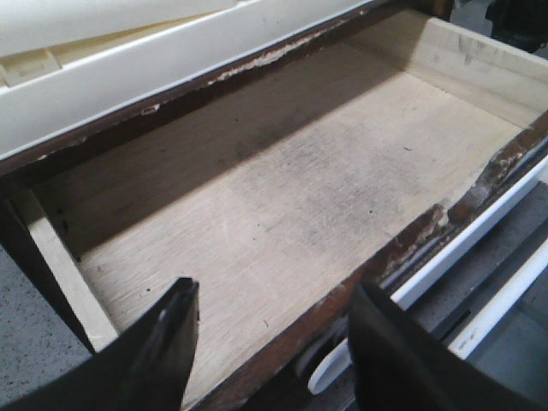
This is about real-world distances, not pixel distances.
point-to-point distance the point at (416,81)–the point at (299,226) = 19 centimetres
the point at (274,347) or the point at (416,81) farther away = the point at (416,81)
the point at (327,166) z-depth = 30 centimetres
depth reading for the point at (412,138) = 32 centimetres
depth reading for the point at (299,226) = 26 centimetres
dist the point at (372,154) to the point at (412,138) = 4 centimetres
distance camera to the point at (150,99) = 20 centimetres
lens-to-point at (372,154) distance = 30 centimetres
